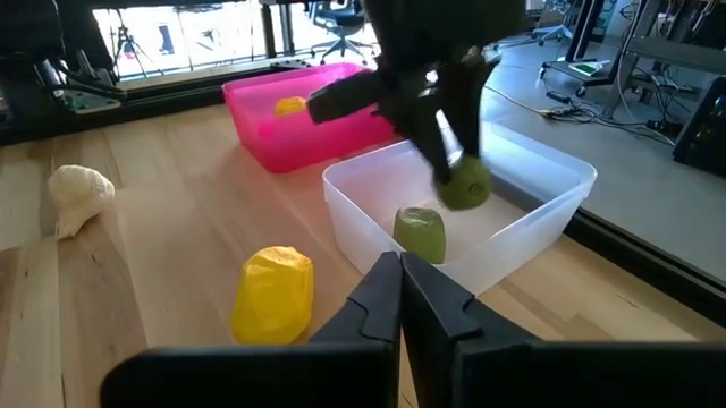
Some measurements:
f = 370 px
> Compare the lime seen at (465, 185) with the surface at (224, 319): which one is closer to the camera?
The nearer one is the surface at (224, 319).
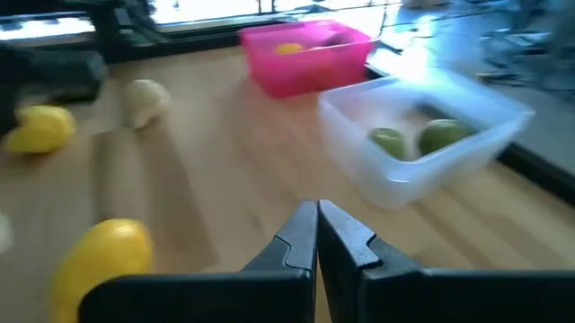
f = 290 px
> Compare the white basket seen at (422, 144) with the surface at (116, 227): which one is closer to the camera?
The nearer one is the surface at (116, 227).
